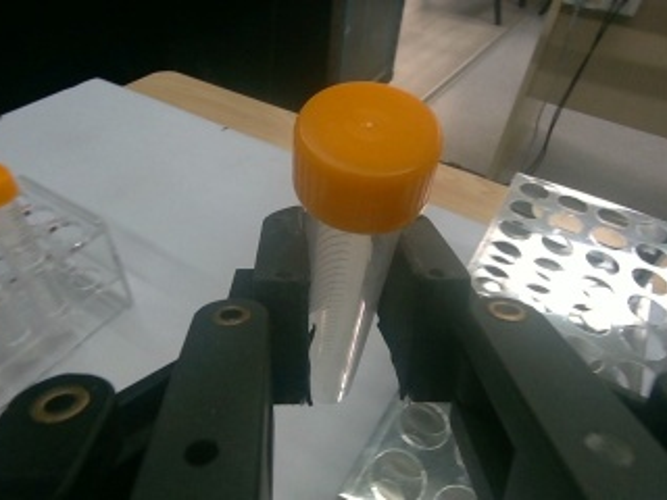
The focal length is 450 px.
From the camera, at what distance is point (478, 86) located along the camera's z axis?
2338 millimetres

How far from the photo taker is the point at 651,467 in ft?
0.153

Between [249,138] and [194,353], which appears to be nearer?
[194,353]

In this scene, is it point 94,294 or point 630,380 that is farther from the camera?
point 94,294

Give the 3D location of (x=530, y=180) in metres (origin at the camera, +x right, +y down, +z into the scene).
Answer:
(0.132, -0.047, 0.311)

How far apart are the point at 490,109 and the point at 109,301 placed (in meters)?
2.170

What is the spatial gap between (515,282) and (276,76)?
1426 millimetres

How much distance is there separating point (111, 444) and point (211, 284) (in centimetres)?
26.7

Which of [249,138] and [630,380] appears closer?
[630,380]

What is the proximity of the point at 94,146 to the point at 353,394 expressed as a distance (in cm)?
34.4

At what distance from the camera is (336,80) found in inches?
61.09

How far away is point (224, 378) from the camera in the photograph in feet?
0.188

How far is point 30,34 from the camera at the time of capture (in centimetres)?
75.7

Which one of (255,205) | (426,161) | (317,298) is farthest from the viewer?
(255,205)

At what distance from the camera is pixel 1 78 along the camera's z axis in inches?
28.98

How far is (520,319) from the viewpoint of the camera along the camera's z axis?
0.238 feet

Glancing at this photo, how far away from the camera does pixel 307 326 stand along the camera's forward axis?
0.075 metres

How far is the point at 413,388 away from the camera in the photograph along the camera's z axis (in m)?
0.082

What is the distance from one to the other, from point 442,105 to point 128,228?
203.0 centimetres

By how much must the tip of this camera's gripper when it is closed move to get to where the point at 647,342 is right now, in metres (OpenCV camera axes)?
(0.142, 0.036, 0.104)

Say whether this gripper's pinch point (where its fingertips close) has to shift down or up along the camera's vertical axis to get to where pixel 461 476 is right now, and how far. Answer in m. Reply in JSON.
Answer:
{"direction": "down", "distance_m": 0.075}

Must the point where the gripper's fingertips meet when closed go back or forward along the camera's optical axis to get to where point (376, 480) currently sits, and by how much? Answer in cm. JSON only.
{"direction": "forward", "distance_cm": 4.8}

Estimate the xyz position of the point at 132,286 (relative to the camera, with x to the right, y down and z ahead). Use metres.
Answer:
(-0.140, 0.025, 0.308)

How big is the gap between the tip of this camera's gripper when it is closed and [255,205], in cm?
28.2

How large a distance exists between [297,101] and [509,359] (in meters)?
1.594

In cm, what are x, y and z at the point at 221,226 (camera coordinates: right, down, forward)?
(-9.0, -1.9, 35.9)

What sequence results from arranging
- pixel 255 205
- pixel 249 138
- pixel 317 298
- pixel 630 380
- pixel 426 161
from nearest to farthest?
pixel 426 161
pixel 317 298
pixel 630 380
pixel 255 205
pixel 249 138
